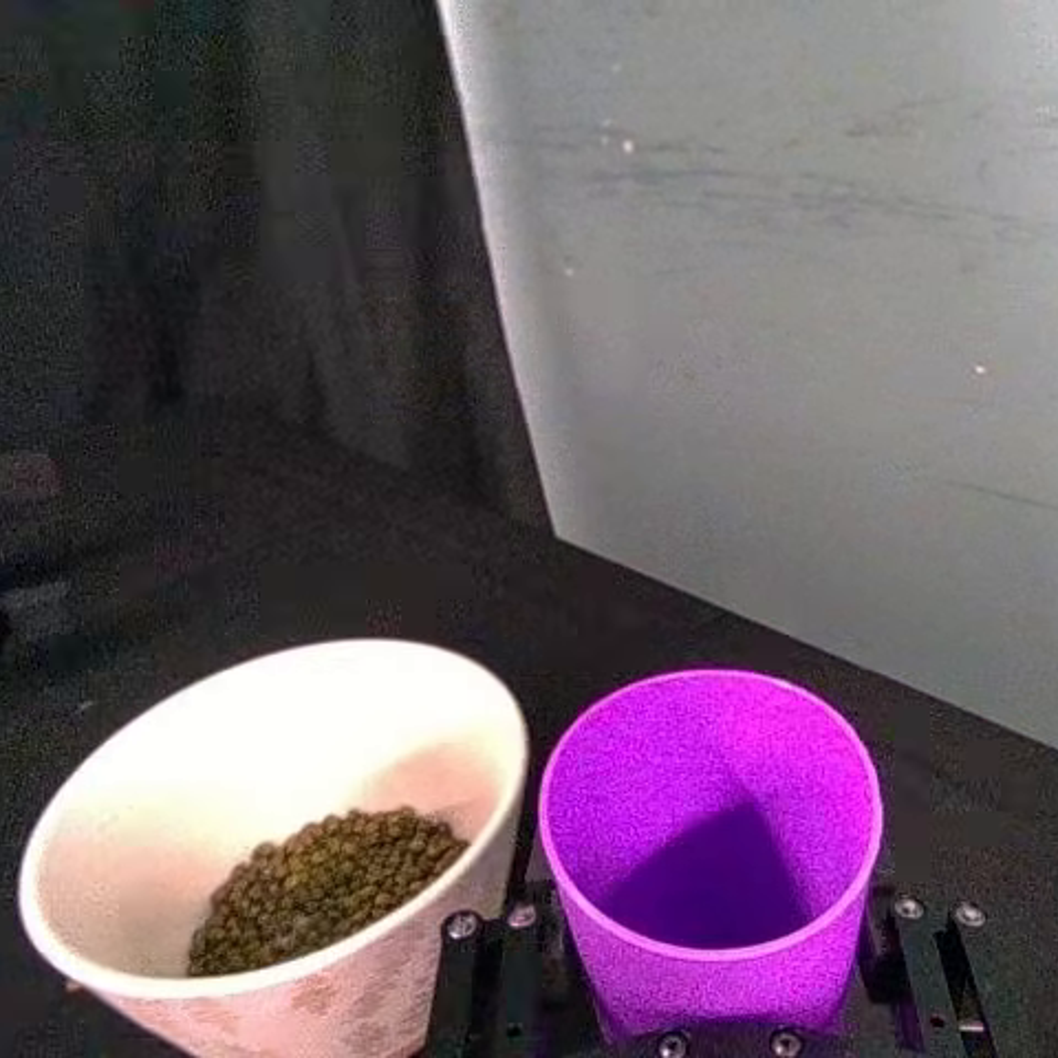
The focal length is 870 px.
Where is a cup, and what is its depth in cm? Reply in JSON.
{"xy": [298, 737], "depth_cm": 30.1}
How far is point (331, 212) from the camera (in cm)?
81.0
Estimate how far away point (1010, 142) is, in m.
0.536
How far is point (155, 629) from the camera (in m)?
0.464
